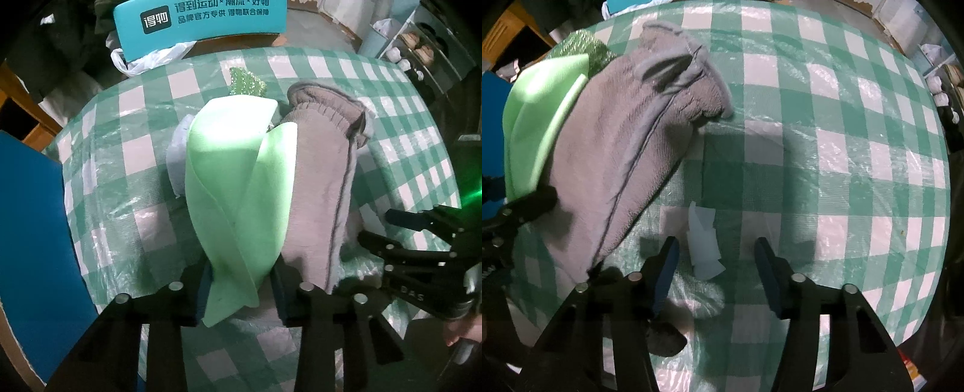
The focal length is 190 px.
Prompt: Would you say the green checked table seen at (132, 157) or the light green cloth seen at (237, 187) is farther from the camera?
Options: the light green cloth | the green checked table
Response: the green checked table

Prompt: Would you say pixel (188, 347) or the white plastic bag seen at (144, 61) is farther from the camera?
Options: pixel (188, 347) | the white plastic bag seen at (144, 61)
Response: the white plastic bag seen at (144, 61)

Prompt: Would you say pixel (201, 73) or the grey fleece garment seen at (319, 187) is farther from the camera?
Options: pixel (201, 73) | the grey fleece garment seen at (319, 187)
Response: pixel (201, 73)

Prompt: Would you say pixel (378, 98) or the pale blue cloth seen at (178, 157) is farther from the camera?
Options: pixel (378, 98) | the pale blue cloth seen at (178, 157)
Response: pixel (378, 98)

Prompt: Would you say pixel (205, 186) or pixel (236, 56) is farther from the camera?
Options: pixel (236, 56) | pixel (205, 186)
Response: pixel (236, 56)

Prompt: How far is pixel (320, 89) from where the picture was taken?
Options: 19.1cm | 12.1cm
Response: 12.1cm

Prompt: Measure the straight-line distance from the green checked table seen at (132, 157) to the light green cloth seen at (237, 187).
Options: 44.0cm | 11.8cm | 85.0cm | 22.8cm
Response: 11.8cm

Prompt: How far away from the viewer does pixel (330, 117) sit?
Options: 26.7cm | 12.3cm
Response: 12.3cm

